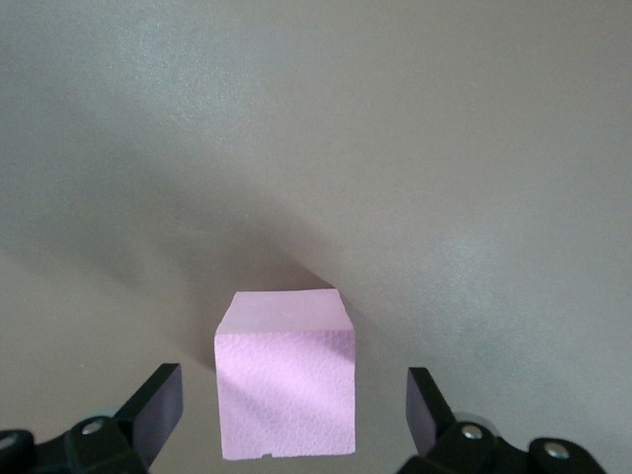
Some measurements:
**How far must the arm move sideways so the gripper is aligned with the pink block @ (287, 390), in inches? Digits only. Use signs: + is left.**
0.1

